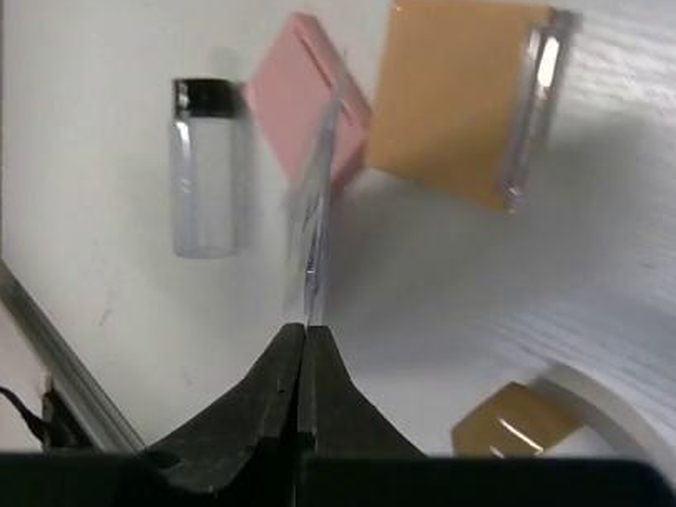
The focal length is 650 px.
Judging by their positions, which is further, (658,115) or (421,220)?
(421,220)

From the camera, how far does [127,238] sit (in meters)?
0.46

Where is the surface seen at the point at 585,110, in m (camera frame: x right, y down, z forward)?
(0.076, -0.044, 0.201)

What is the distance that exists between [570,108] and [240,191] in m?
0.18

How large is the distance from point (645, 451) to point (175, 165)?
0.25 m

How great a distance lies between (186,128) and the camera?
32.5 centimetres

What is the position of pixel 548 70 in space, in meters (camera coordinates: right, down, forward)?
(0.067, -0.058, 0.208)

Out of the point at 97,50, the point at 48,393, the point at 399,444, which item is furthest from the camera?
the point at 48,393

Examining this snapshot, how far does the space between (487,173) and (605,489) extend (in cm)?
19.9

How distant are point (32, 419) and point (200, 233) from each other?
40.8 cm

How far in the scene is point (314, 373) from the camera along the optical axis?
0.11m

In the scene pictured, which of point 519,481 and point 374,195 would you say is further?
point 374,195

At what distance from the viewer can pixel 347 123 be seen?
0.27 metres

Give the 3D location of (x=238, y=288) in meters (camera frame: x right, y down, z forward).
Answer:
(-0.055, 0.019, 0.356)

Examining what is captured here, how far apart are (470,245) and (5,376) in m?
0.64

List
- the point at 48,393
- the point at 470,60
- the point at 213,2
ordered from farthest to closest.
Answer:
the point at 48,393 > the point at 213,2 > the point at 470,60

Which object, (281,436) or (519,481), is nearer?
(519,481)

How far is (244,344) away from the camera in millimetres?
357

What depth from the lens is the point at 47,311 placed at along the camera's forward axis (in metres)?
0.61

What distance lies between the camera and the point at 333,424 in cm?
8.7

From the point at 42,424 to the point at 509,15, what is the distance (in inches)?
22.52

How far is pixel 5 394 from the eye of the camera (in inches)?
27.71

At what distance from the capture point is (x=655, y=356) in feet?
0.63
